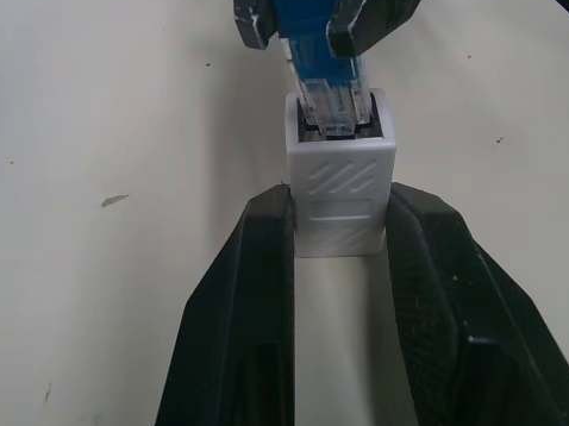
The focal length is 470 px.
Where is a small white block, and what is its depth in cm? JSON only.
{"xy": [341, 179], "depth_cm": 9.0}
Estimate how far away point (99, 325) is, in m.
0.097
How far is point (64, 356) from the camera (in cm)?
9.3
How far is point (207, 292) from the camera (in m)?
0.068
